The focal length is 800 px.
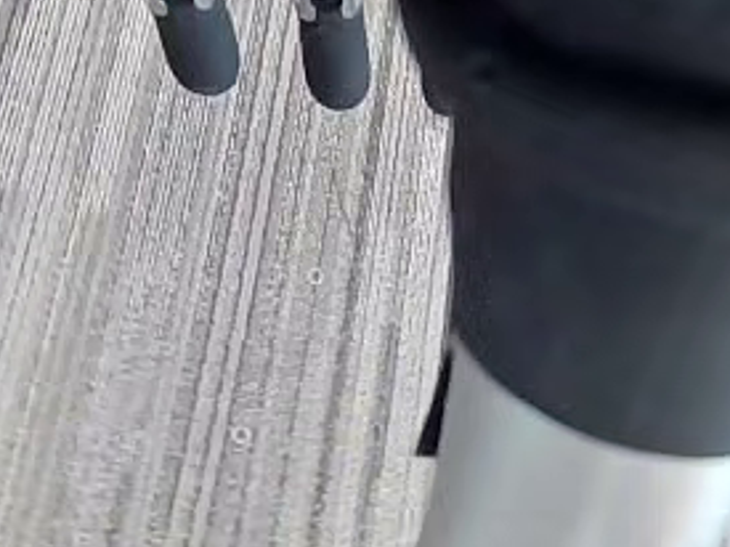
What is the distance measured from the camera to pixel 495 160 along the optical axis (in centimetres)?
5.6

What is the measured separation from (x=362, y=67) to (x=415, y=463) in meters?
0.481

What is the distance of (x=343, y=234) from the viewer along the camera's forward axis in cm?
62.8

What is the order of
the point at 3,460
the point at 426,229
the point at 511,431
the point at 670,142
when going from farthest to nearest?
the point at 426,229, the point at 3,460, the point at 511,431, the point at 670,142

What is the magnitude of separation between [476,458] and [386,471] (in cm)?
54.7

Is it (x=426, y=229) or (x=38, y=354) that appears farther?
(x=426, y=229)

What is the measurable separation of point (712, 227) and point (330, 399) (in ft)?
1.848

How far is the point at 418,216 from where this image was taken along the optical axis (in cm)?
65.2

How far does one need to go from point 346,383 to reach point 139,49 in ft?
0.956

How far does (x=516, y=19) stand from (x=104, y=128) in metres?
0.575

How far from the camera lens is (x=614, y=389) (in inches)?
2.43

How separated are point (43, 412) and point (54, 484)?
46 millimetres

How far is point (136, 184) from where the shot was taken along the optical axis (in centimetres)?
58.7

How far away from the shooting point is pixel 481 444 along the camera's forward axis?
0.242ft

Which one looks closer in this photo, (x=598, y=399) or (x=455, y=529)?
(x=598, y=399)

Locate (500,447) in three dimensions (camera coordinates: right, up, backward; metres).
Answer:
(0.012, -0.015, -0.072)

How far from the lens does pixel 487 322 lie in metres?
0.066

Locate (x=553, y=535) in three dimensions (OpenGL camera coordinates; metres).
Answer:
(0.018, -0.024, -0.074)

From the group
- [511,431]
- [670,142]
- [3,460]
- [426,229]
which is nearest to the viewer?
[670,142]

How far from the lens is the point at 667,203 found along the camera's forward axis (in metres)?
0.050

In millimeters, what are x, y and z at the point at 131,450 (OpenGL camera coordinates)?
(-152, -116, -555)

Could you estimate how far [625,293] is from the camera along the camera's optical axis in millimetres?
56

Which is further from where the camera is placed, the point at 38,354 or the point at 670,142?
the point at 38,354
